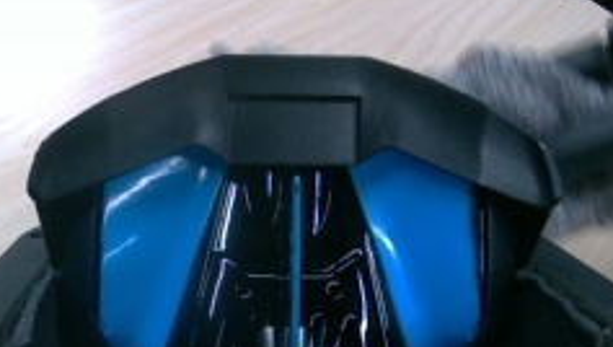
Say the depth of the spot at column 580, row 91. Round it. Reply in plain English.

The distance between the lens and the spot at column 580, row 91 is 17 centimetres.

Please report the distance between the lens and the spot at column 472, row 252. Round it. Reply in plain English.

Along the camera's viewing axis, the spot at column 472, row 252 is 8 centimetres out.

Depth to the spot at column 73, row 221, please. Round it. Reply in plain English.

In camera coordinates, the spot at column 73, row 221 has a depth of 7 centimetres.

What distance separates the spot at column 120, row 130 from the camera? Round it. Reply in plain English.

The spot at column 120, row 130 sits 7 centimetres from the camera.

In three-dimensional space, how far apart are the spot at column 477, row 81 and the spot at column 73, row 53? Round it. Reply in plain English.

The distance from the spot at column 477, row 81 to the spot at column 73, row 53 is 22 centimetres.

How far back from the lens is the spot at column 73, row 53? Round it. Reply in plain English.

Relative to the camera, the spot at column 73, row 53 sits at a depth of 30 centimetres.

